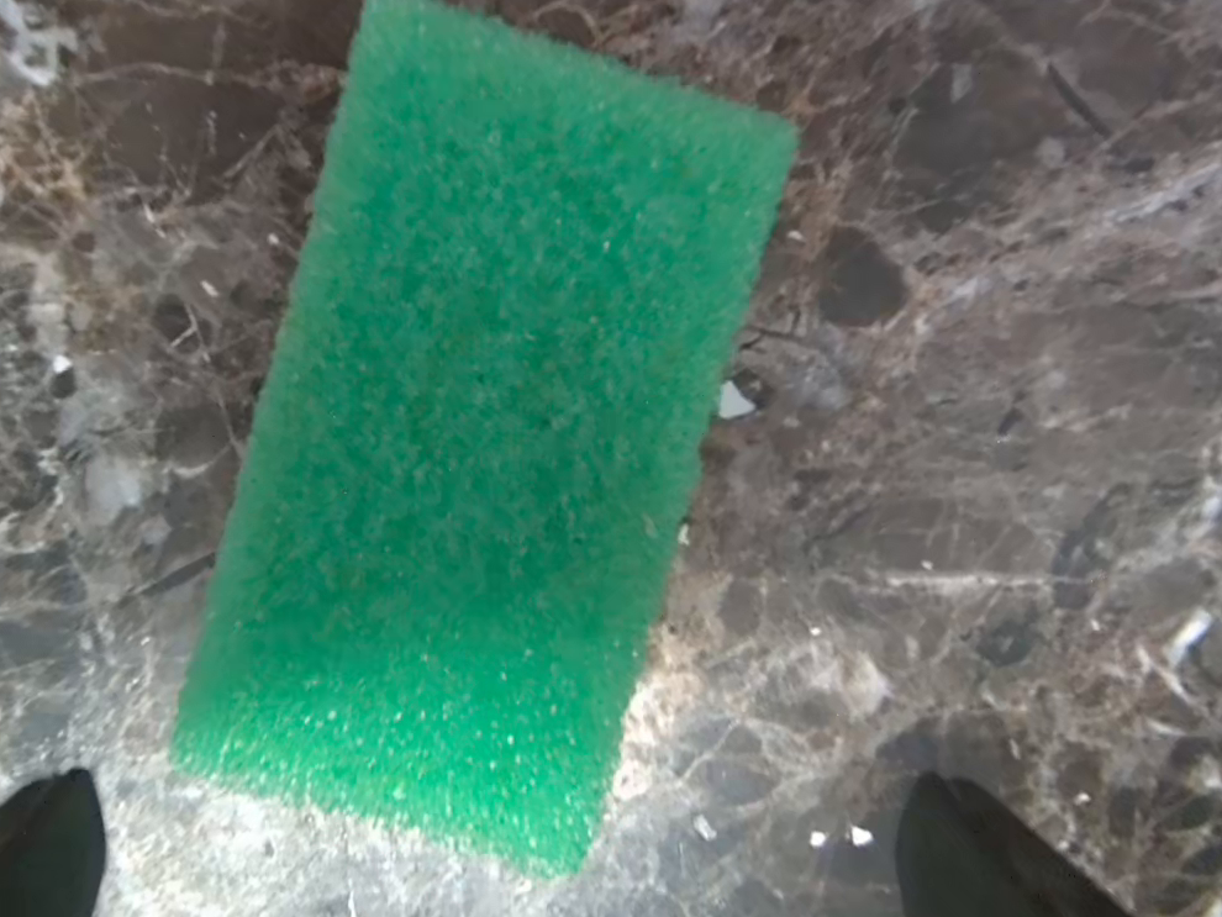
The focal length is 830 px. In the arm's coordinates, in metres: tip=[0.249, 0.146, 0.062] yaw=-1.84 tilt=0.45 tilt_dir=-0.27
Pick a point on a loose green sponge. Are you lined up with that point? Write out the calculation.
Loose green sponge: pixel (488, 420)
Spot straight below the gripper: (486, 733)
Error right in the picture ~ 0.001 m
Error up in the picture ~ 0.041 m
Picture right, in the arm's axes = (cos(yaw), sin(yaw)) = (cos(-1.84), sin(-1.84)) = (-0.266, -0.964)
Picture up, in the arm's axes = (-sin(yaw), cos(yaw)) = (0.964, -0.266)
Move = error right * picture right + error up * picture up = 0.001 * (-0.266, -0.964) + 0.041 * (0.964, -0.266) = (0.039, -0.012) m
Target = tip + move = (0.249, 0.146) + (0.039, -0.012) = (0.288, 0.134) m
Distance to move = sqrt(0.039**2 + (-0.012)**2) = 0.041 m
Lined up (within 0.02 m)? 0.041 >= 0.02, so no
